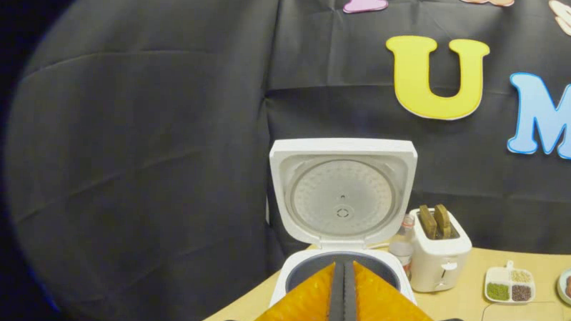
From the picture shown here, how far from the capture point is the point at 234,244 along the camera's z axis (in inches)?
37.73

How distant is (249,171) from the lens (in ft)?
3.335

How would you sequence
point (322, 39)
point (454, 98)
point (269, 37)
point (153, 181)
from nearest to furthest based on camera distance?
point (454, 98), point (153, 181), point (322, 39), point (269, 37)

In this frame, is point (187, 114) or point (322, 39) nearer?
point (187, 114)

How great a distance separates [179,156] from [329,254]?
0.636 meters

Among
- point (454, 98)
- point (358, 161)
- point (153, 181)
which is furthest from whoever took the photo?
point (153, 181)

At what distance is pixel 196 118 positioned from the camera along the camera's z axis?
2.708 ft

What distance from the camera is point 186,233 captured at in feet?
2.628

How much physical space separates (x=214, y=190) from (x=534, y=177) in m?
1.230

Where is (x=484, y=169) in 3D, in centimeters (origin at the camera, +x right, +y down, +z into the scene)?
(67.3, 3.2, 56.0)

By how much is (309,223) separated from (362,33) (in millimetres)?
848

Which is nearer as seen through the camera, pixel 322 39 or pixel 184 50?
pixel 184 50

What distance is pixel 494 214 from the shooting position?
1.771 feet

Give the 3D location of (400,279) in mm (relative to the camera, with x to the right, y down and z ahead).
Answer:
(209, 268, 348)

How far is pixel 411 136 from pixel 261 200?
0.729m

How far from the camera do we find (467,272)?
0.441 metres

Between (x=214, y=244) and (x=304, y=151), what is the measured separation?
28.70 inches

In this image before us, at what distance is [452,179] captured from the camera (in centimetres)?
64.2

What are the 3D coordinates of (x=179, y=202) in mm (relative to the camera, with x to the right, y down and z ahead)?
(-412, 170, 786)

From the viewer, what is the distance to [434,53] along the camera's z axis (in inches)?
24.08

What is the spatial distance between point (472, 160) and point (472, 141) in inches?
3.10

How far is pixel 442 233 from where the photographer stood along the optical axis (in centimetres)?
45.9
